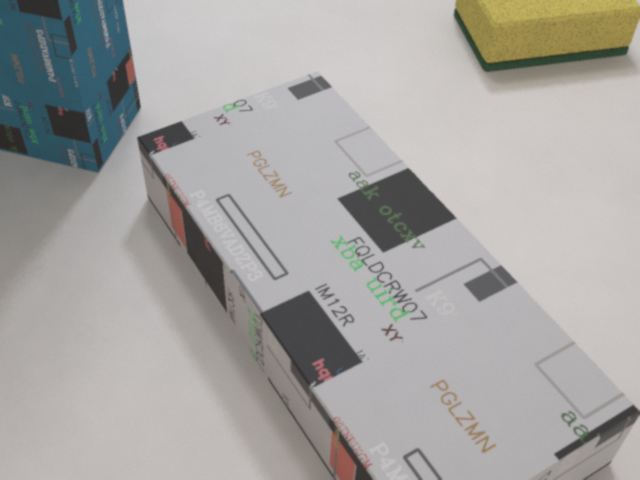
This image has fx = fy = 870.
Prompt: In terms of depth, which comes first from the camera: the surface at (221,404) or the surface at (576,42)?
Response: the surface at (221,404)

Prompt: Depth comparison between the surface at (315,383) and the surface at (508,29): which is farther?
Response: the surface at (508,29)

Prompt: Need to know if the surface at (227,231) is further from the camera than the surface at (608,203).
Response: no

